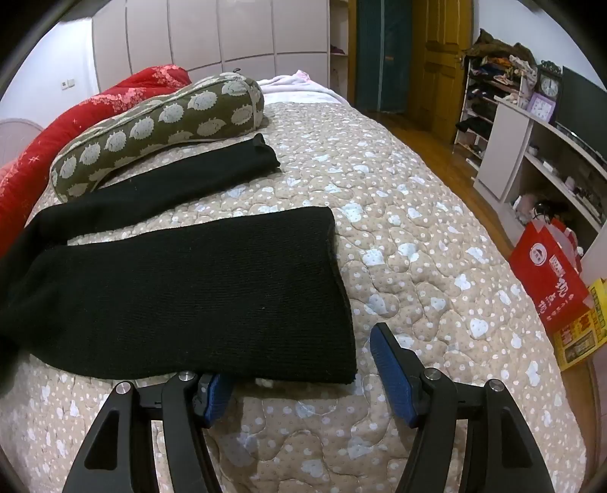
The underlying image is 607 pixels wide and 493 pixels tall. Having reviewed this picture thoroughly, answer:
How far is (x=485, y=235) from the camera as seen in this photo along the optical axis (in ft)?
0.524

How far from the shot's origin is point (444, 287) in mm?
121

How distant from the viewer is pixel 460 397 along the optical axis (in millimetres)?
62

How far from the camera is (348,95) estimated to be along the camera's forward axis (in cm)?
205.0

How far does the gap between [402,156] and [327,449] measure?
0.276 metres

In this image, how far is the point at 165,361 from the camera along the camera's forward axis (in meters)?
0.086

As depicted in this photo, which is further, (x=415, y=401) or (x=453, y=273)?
(x=453, y=273)

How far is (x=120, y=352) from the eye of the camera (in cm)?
8.9

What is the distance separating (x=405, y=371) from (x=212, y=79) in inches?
15.71

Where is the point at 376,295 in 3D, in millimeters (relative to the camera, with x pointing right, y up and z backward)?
(39, -14, -122)

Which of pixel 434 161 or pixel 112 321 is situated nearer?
pixel 112 321

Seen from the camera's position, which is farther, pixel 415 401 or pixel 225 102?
pixel 225 102

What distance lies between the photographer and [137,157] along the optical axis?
0.266 meters

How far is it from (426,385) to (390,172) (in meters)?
0.187

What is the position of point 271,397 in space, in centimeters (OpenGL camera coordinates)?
(-1.5, -5.7, -9.2)

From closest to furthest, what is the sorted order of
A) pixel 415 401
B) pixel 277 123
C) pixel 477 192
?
pixel 415 401
pixel 277 123
pixel 477 192

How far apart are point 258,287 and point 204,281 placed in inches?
1.25

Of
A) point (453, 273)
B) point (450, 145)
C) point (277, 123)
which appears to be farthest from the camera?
point (450, 145)

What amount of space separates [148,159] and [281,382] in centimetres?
37.5

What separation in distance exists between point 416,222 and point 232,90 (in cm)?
29.6

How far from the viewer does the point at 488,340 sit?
0.098m

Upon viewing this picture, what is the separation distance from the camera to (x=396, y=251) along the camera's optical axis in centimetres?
13.8

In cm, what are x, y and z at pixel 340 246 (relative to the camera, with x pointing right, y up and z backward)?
(2.1, 1.4, -14.0)
